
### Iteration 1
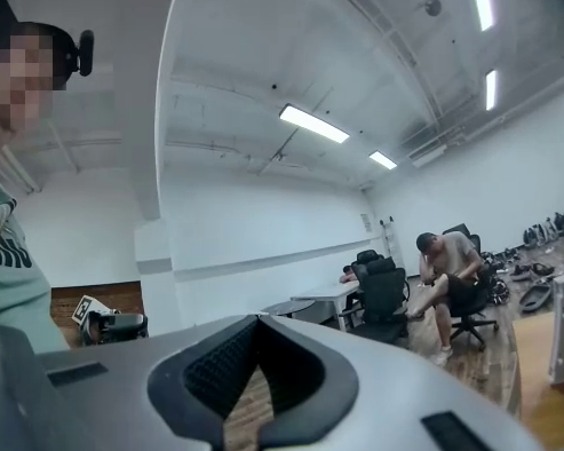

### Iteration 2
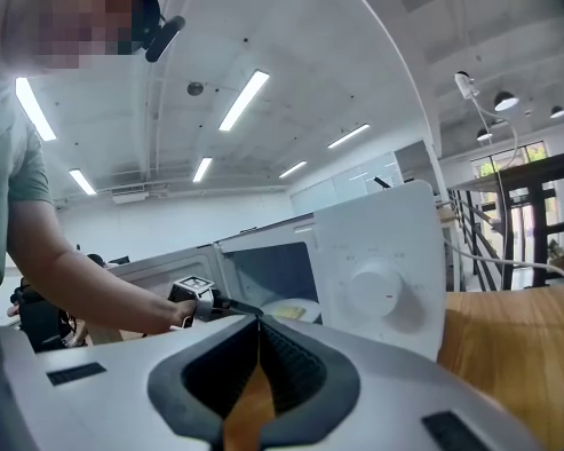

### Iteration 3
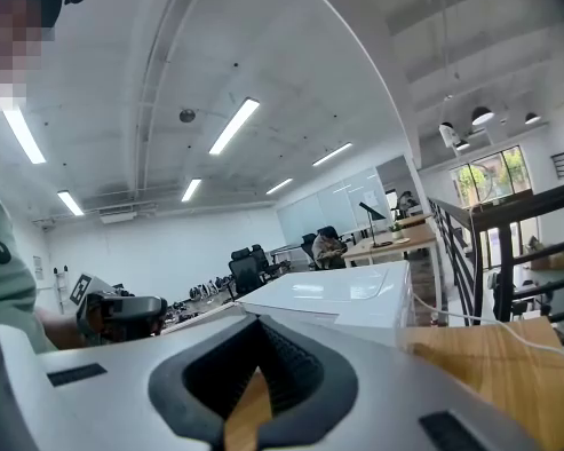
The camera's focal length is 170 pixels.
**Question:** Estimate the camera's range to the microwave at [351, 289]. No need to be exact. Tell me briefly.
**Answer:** Roughly 0.4 metres.

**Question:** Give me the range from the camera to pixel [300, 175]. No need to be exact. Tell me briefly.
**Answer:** About 6.3 metres from the camera.

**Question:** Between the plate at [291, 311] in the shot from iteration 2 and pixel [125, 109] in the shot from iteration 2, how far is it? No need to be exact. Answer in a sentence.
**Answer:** That's roughly 3.5 metres.

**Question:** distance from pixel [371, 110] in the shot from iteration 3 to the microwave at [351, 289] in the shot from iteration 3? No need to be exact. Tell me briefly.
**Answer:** Approximately 5.3 metres.

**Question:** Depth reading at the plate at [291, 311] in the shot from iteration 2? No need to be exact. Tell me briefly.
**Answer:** Maybe 0.4 metres.

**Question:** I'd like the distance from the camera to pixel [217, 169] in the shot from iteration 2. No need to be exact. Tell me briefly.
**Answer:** Looks like 5.4 metres.

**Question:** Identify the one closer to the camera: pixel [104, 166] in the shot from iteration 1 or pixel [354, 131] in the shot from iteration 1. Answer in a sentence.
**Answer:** Pixel [104, 166] in the shot from iteration 1 is the nearer one.

